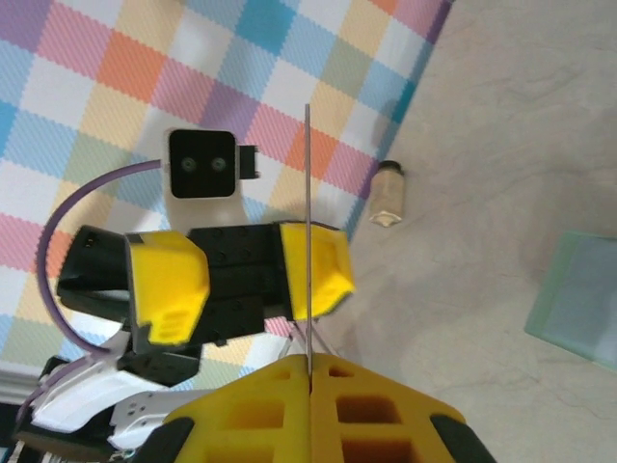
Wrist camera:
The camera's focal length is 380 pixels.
(1) Depth estimate for the small bottle, please. (Unit: inches) Reply in plain English.
Solution: Close to 24.4 inches.
(2) How wide must the gripper open to fit around the small bottle, in inches? Reply in plain English.
Solution: It's about 2.1 inches across.
(3) What's the end-to-end length of the small bottle, in inches? Reply in plain English.
Solution: It's 4.4 inches long.
